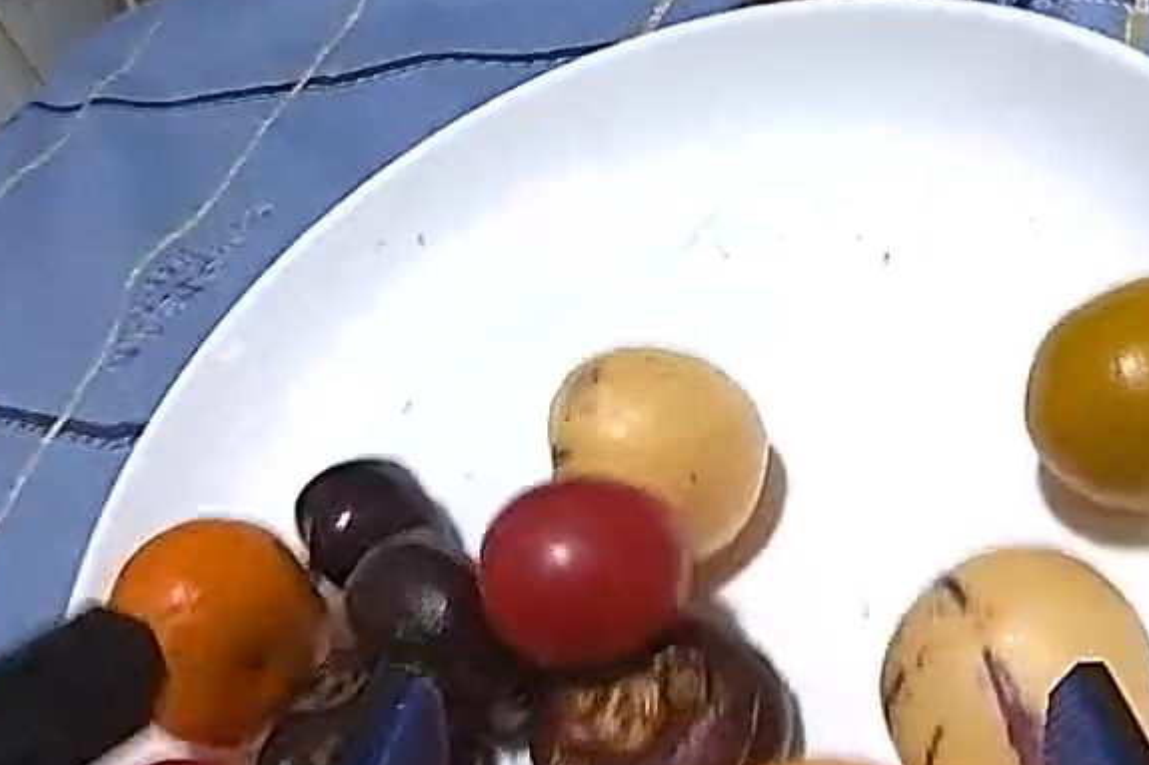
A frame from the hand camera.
For the quickest grab of the pale yellow fruit at (980, 652), should the gripper parked at the left or right edge of the picture be used? Right.
If this photo were flipped top-to-bottom, which side of the pale yellow fruit at (980, 652) would the small red tomato at (580, 570) be on: left or right? Left.
